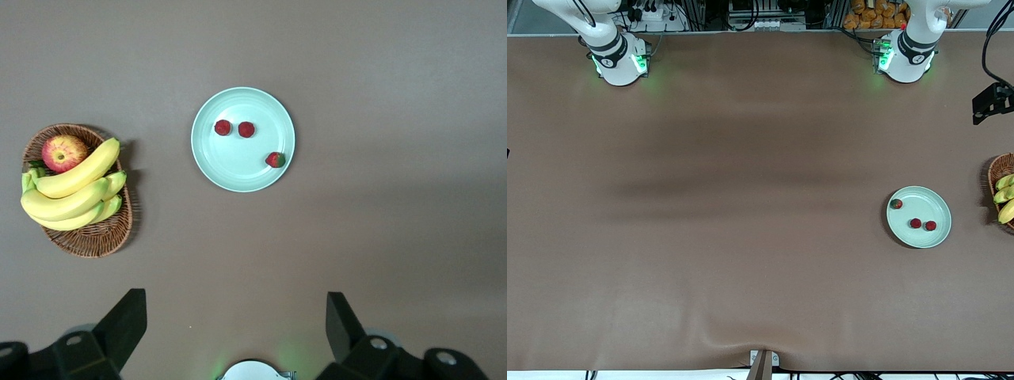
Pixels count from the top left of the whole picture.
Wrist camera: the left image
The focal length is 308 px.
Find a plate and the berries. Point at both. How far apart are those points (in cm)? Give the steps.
Plate: at (237, 165), depth ≈ 61.8 cm
Berries: at (223, 127), depth ≈ 58.4 cm
Gap in the image plane ≈ 7.4 cm
Depth gap = 61.8 − 58.4 = 3.4 cm
Straight-line distance = √(gap in the image plane² + depth gap²) = √(7.4² + 3.4²) = 8.1 cm
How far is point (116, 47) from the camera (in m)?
0.581
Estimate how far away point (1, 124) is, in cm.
62.2
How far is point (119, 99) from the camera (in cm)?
60.3
